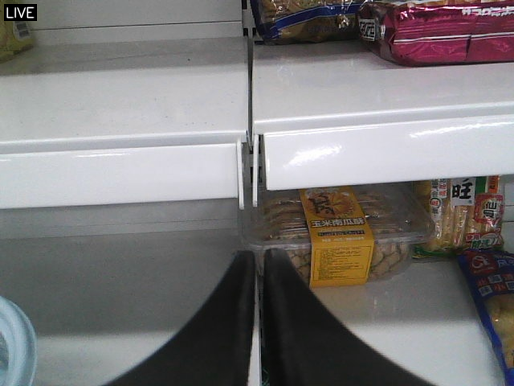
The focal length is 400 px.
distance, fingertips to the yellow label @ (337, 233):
369 mm
